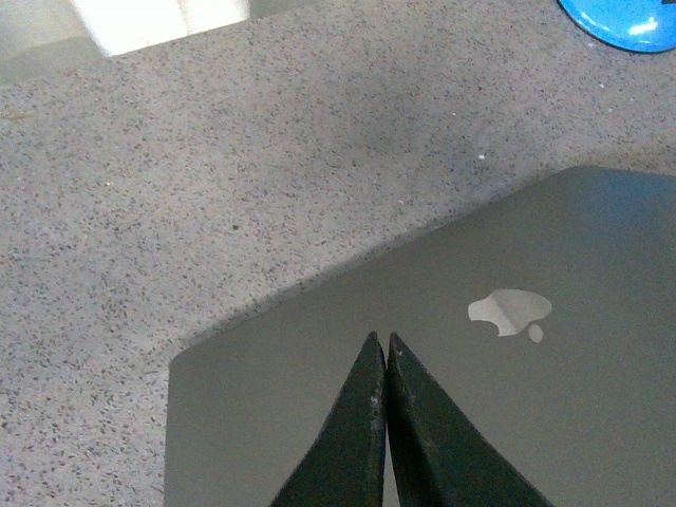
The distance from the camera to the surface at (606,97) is 33.8 centimetres.
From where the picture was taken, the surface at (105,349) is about 23.8 centimetres away.
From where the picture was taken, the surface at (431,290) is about 26.5 centimetres away.
